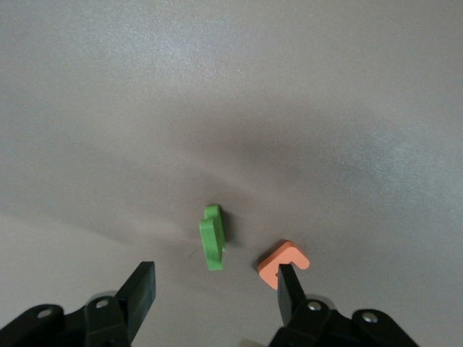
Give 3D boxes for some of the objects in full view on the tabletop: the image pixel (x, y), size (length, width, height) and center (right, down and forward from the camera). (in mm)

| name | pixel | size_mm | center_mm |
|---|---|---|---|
| green foam piece | [211, 231] | [31, 11, 28] | [-10, 38, 173] |

